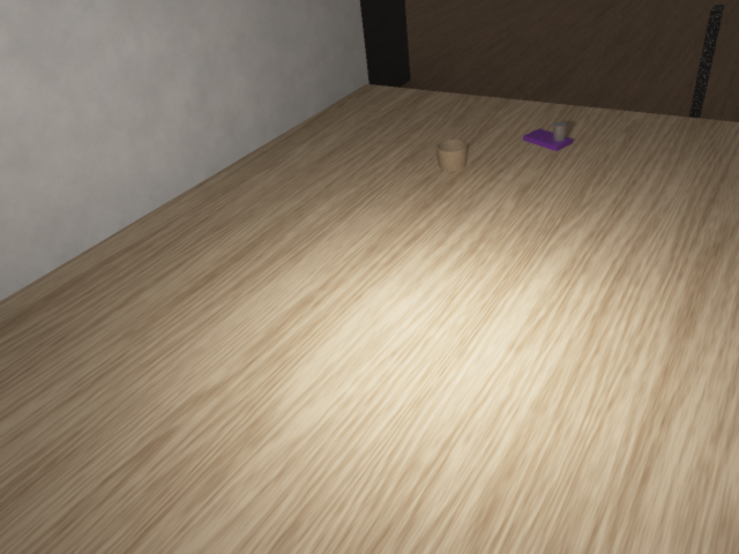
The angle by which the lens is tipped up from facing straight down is 55°.
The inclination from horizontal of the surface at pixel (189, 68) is 90°.
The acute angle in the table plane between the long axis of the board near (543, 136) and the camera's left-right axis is 53°.
